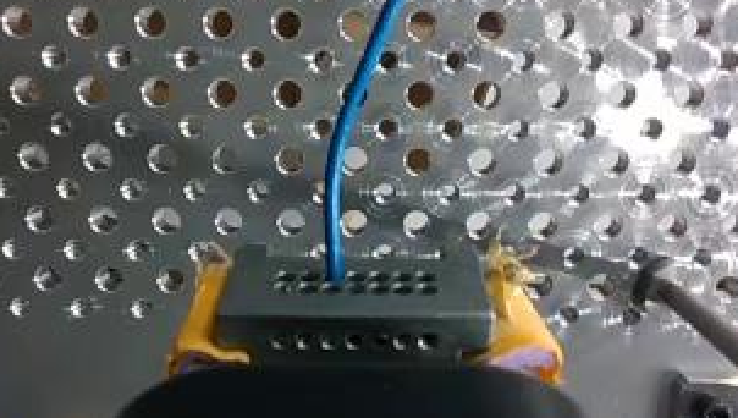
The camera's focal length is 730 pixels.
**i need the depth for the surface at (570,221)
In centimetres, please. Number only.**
23.4

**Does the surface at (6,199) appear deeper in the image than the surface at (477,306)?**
yep

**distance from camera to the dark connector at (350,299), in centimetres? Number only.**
11.9

